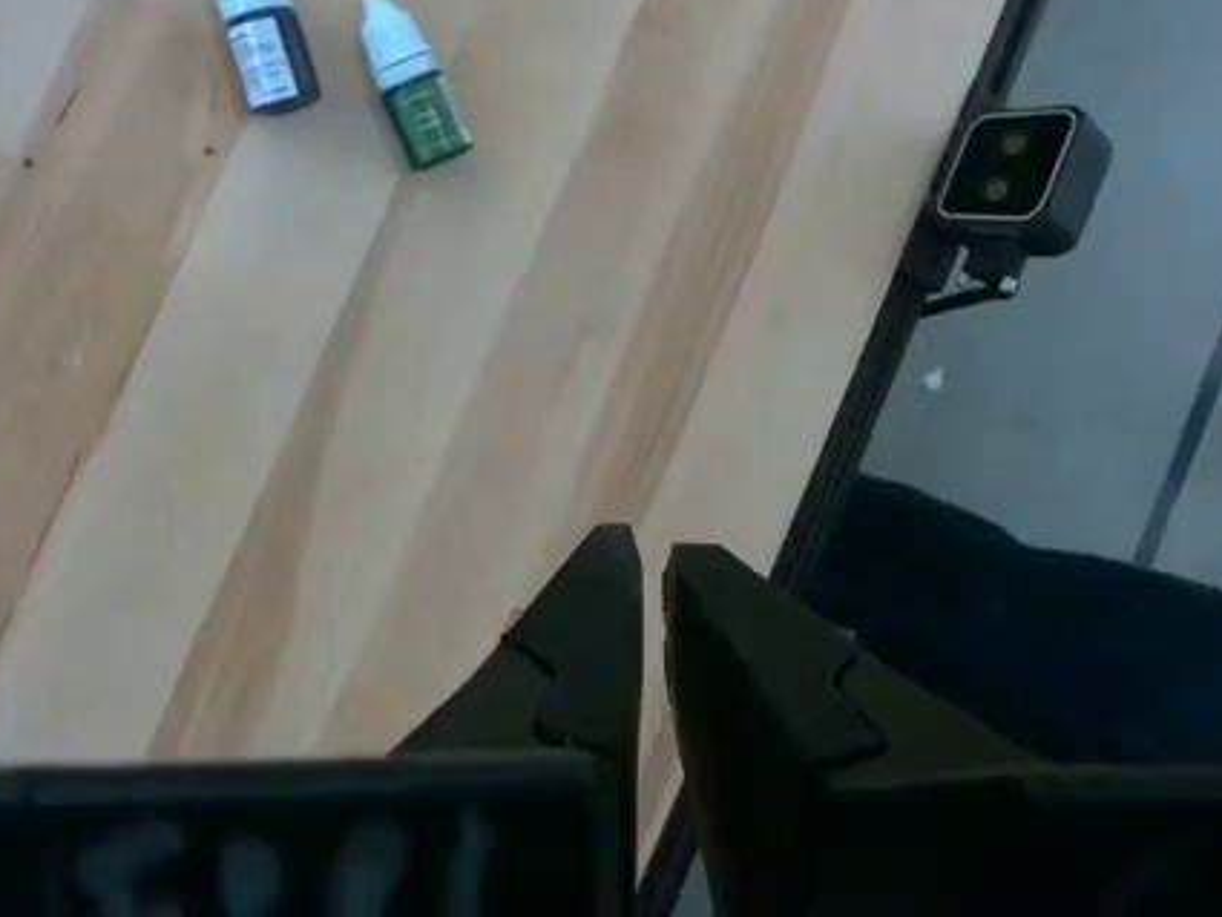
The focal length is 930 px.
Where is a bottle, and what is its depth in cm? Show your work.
Location: (265, 30)
Edges: (225, 20), (291, 0)
Apparent size = √((291 − 225)² + (20 − 0)²) = 69 px
Real size ≈ 1.7 cm
Distance = focal length × real size / apparent size = 930 × 1.7 / 69 = 22.9 cm
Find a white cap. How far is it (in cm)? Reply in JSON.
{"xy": [401, 56], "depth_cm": 24.6}
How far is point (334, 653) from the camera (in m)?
0.281
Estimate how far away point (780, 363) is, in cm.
34.0
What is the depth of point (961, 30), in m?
0.354
